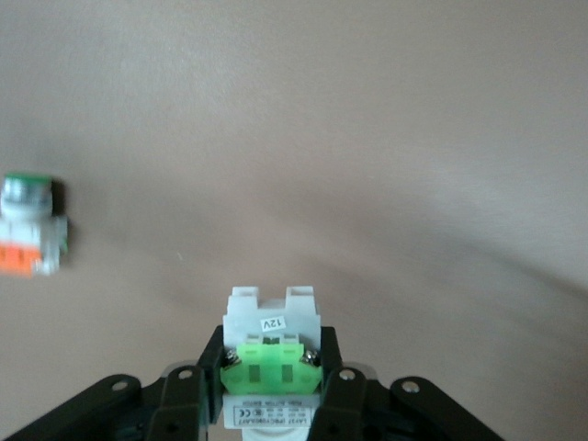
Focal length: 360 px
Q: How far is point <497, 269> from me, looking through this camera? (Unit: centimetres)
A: 26.4
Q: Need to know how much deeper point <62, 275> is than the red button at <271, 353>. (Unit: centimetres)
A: 12.8
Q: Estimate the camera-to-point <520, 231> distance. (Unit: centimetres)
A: 25.7
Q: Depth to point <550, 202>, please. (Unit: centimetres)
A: 25.3
